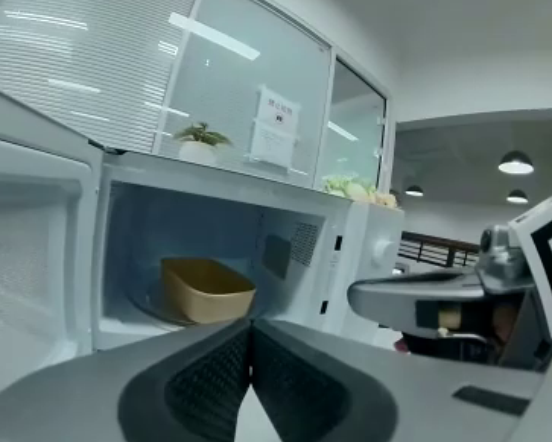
Question: how far is it the surface at (92, 164) to the surface at (400, 170)
Options: 4.33 m | 9.06 m
Answer: 4.33 m

Question: So how far is the surface at (297, 69) from the surface at (253, 79)?
Options: 0.23 m | 0.40 m
Answer: 0.40 m

Question: The surface at (92, 164) or the surface at (222, 126), which one's closer?
Options: the surface at (92, 164) | the surface at (222, 126)
Answer: the surface at (92, 164)

